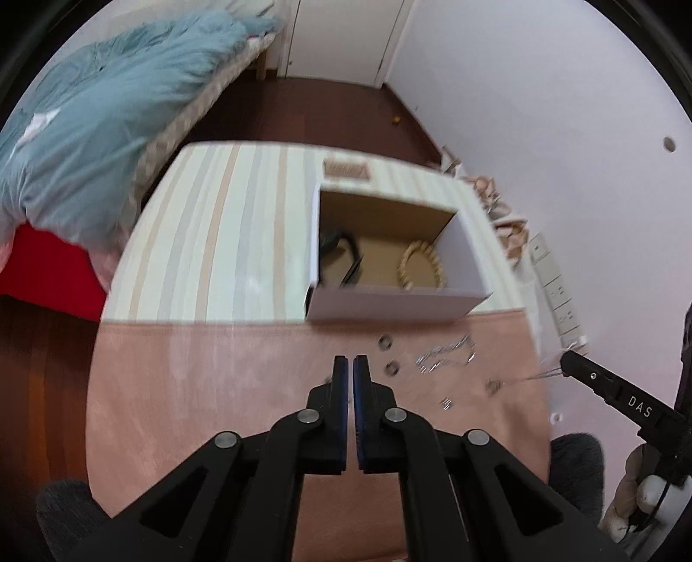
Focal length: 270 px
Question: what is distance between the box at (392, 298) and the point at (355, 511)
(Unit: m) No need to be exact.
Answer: roughly 0.20m

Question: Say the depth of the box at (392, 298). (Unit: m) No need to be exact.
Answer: It's about 0.23m away.

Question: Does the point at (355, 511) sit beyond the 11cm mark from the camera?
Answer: Yes

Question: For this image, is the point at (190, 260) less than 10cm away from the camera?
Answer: No

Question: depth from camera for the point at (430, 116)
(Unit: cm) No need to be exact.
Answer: Estimated at 132cm.

